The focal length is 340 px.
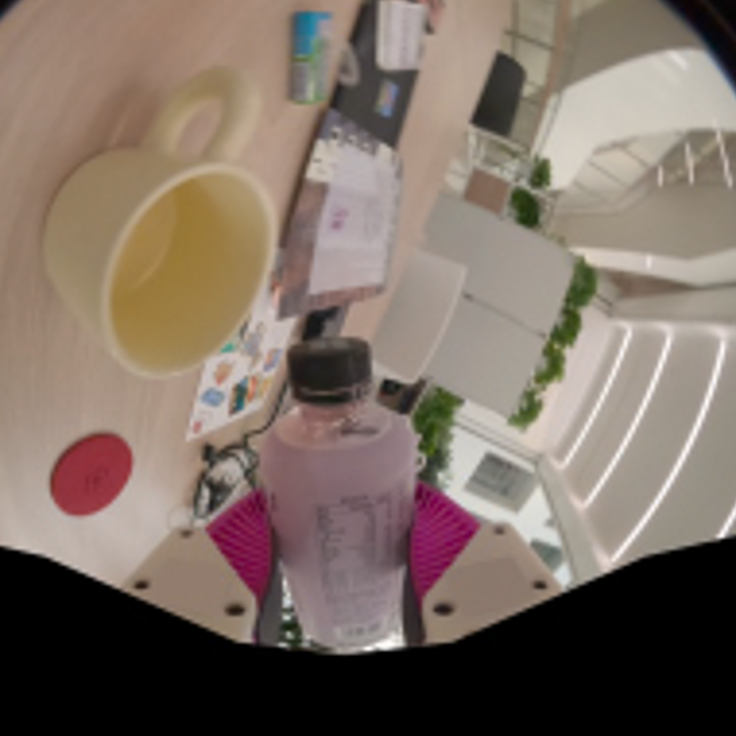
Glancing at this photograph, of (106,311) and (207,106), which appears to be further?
(207,106)

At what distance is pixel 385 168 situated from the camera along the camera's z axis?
1.250ft

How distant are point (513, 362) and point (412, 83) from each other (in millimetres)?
2735

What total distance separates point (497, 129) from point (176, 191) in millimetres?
1469

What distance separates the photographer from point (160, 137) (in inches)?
4.81

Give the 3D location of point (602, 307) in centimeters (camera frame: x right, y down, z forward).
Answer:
(427.9, -99.8, 495.9)

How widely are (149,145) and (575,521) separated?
523.6cm

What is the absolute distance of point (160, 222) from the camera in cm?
15.0

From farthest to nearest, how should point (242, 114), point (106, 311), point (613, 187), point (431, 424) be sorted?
point (613, 187) → point (431, 424) → point (242, 114) → point (106, 311)

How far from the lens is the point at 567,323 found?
2.619 m

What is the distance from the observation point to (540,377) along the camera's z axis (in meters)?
2.769

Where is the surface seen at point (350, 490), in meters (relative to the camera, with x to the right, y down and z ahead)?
(-0.005, 0.036, 0.096)

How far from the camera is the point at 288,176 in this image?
10.15 inches

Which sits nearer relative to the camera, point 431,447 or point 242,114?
point 242,114

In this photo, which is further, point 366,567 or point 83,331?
point 83,331

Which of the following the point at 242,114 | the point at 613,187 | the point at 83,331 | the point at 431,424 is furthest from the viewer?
the point at 613,187

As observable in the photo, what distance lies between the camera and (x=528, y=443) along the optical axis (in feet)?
18.349

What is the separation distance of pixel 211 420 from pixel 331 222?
251mm

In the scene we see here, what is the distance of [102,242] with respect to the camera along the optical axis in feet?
0.277

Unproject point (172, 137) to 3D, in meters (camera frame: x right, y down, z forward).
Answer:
(-0.105, -0.124, 0.128)

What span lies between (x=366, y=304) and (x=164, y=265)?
0.496 metres

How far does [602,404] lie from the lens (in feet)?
15.670

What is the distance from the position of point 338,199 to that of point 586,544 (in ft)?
15.433
